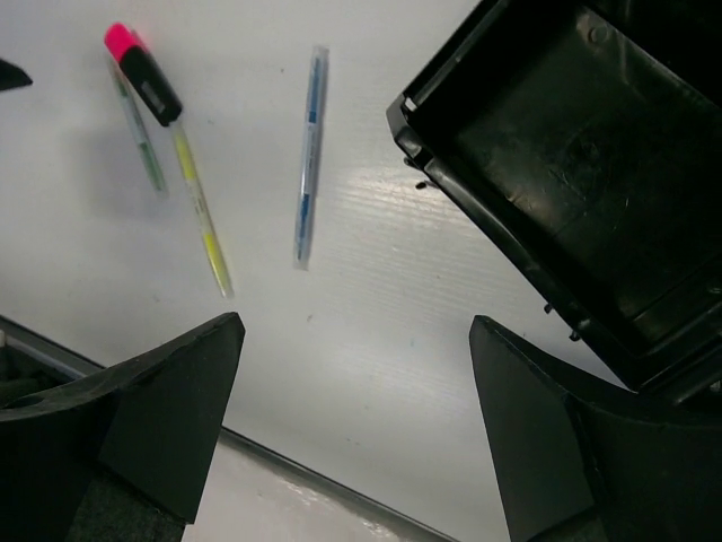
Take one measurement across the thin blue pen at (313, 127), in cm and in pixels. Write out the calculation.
Actual size ≈ 15.3 cm
Endpoints: (301, 267), (320, 48)
Size in the image = sqrt((320 - 301)^2 + (267 - 48)^2) = 220 px
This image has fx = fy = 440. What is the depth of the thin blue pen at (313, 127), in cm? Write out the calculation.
Depth = focal length * actual size / size in the image = 440 * 15.3 / 220 = 30.6 cm
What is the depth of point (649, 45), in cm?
21.3
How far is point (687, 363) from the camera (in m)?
0.151
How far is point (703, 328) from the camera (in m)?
0.149
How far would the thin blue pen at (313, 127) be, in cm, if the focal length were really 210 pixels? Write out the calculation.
Depth = focal length * actual size / size in the image = 210 * 15.3 / 220 = 14.6 cm
